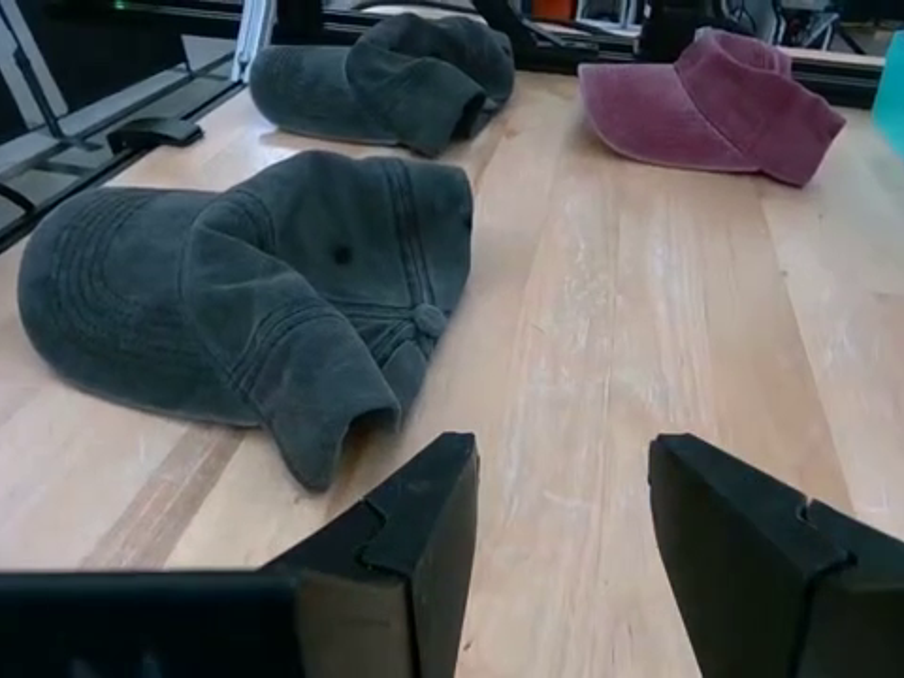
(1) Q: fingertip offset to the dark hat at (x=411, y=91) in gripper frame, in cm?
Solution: Travel 7.8 centimeters left, 7.1 centimeters up and 37.3 centimeters forward.
